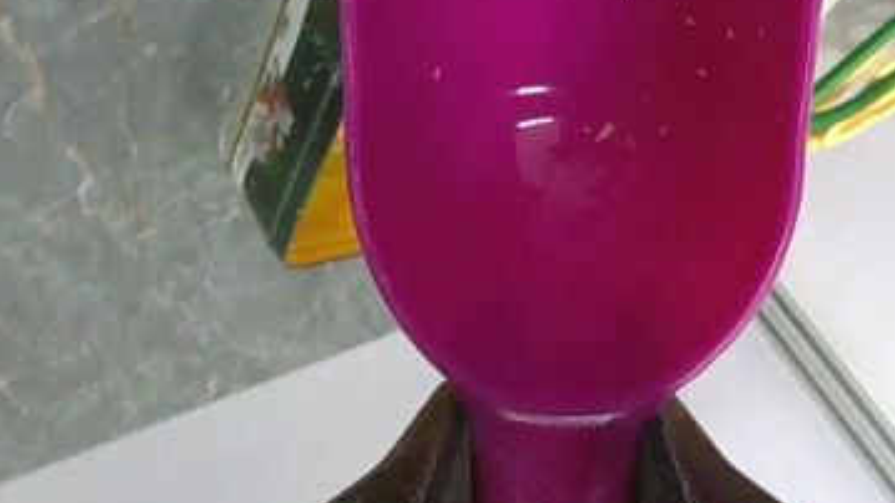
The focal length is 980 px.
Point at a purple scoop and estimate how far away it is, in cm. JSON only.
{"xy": [577, 38], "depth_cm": 12.4}
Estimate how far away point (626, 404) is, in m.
0.12
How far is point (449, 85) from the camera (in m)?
0.12
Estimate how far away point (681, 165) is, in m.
0.13
